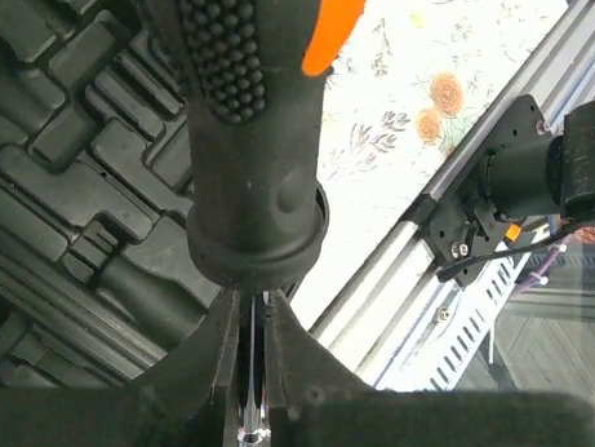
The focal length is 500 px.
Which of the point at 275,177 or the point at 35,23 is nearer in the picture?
the point at 275,177

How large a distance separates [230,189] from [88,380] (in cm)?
20.3

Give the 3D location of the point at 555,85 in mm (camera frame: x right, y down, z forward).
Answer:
(266, -142, 536)

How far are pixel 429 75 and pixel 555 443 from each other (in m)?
0.430

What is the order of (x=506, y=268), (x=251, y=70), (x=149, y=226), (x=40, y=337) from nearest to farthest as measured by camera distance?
(x=251, y=70)
(x=40, y=337)
(x=149, y=226)
(x=506, y=268)

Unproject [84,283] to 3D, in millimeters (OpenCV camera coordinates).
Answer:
(-107, 30, 244)

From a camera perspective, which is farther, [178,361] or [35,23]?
[35,23]

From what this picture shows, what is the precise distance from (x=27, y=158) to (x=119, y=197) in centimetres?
4.6

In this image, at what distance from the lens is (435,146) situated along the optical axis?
0.428 m

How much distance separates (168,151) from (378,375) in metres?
0.223

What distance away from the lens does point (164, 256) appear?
0.272m

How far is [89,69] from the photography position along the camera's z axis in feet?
0.853

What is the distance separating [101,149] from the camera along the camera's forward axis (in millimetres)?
248

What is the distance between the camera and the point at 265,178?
80 mm

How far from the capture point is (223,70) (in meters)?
0.061

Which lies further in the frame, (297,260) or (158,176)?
(158,176)

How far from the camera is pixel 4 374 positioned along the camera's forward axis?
217 millimetres

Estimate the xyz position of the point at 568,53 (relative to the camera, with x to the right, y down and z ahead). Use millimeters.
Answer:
(289, -182, 555)

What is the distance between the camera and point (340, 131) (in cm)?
37.1

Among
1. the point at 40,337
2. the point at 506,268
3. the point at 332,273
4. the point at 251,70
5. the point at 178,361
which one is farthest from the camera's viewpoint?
the point at 506,268

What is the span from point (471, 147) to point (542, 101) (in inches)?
5.22

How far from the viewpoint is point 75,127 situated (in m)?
0.255

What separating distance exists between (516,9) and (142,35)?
40.4cm
